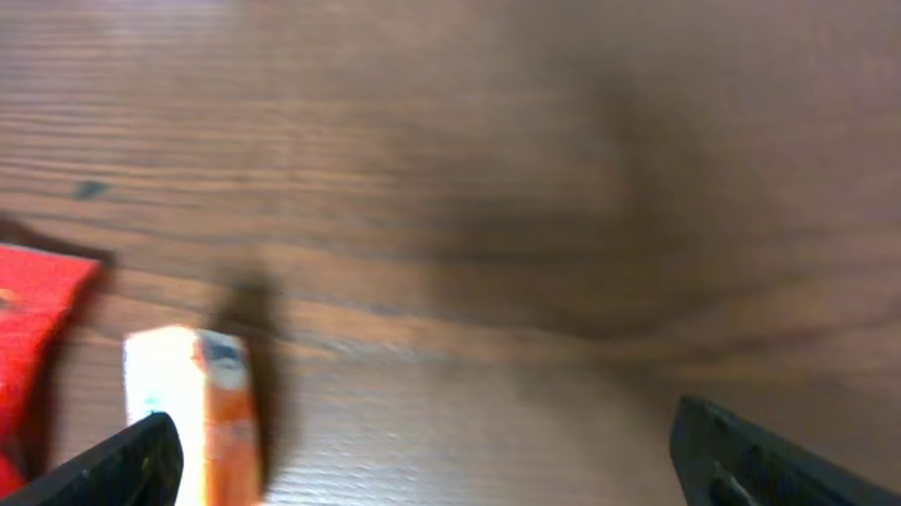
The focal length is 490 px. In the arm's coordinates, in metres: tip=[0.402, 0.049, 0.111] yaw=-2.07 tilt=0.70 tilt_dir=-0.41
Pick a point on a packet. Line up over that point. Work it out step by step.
Packet: pixel (186, 363)
Going straight down, the gripper lands at: (436, 424)
Offset right in the picture ≈ -0.087 m
Offset up in the picture ≈ 0.021 m
Picture right, in the arm's axes = (cos(yaw), sin(yaw)) = (cos(-2.07), sin(-2.07)) = (-0.479, -0.878)
Picture up, in the arm's axes = (-sin(yaw), cos(yaw)) = (0.878, -0.479)
Move = offset right · picture right + offset up · picture up = -0.087 · (-0.479, -0.878) + 0.021 · (0.878, -0.479) = (0.060, 0.066) m
Goal = tip + move = (0.402, 0.049) + (0.060, 0.066) = (0.462, 0.115) m
Length of the move = √(0.060² + 0.066²) = 0.089 m
Lined up to begin with (within 0.02 m)? 0.089 ≥ 0.02, so no
